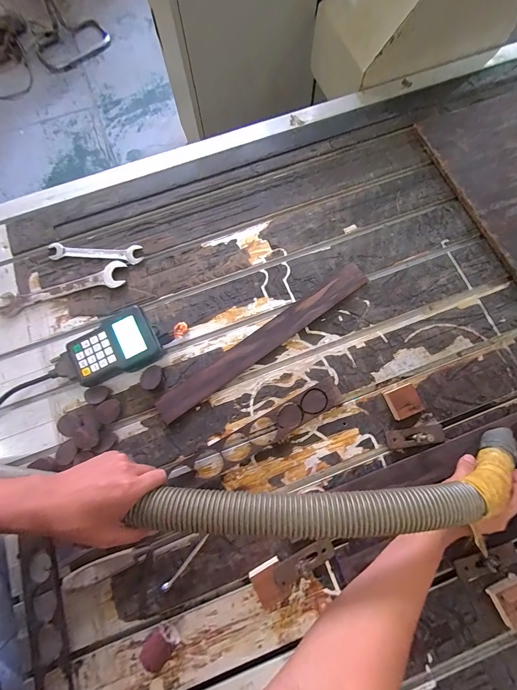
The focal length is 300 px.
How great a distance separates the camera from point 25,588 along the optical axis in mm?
462

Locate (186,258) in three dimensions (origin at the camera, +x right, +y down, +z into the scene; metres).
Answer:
(-0.149, -0.178, 0.614)

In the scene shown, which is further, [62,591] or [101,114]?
[101,114]

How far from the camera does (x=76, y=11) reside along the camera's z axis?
1757 mm

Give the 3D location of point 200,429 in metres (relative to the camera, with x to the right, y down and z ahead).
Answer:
(-0.102, 0.148, 0.524)

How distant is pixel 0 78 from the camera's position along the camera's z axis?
1789 mm

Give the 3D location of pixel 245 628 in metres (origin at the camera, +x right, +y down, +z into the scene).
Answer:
(-0.020, 0.427, 0.449)

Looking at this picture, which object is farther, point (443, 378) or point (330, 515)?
point (443, 378)

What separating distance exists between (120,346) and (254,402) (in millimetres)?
282

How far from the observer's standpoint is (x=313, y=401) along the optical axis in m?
0.52

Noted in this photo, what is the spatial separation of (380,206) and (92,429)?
2.335 feet

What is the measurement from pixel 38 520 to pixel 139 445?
22.3cm

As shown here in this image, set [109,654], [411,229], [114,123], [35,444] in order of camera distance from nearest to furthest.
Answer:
[109,654], [35,444], [411,229], [114,123]

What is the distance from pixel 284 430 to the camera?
51.8 centimetres

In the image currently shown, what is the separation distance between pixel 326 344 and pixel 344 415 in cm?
13.2

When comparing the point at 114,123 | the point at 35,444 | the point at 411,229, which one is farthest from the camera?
the point at 114,123

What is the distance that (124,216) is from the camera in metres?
0.64

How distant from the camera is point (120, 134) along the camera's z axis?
1.71 m

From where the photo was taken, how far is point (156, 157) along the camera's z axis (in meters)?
0.68

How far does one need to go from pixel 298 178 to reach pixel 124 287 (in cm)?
43.8

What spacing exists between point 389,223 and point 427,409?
0.38 meters

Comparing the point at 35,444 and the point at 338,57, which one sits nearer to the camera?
the point at 35,444

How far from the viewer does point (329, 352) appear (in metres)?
0.55
